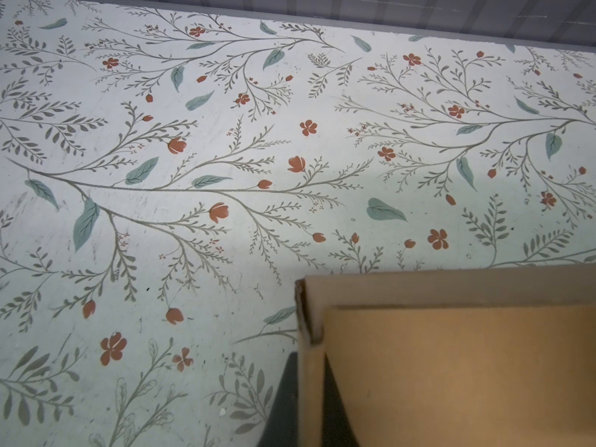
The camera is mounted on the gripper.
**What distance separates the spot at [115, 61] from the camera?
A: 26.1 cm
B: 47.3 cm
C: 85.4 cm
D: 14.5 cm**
A

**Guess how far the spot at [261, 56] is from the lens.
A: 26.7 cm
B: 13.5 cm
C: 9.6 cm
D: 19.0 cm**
A

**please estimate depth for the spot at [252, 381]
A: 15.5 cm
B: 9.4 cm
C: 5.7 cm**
A

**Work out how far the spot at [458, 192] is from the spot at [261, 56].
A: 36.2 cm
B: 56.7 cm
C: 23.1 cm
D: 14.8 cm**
C

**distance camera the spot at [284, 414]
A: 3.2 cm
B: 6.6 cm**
B

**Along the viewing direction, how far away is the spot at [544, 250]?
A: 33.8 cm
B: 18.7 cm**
B

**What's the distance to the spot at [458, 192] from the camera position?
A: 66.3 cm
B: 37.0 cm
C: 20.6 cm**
C

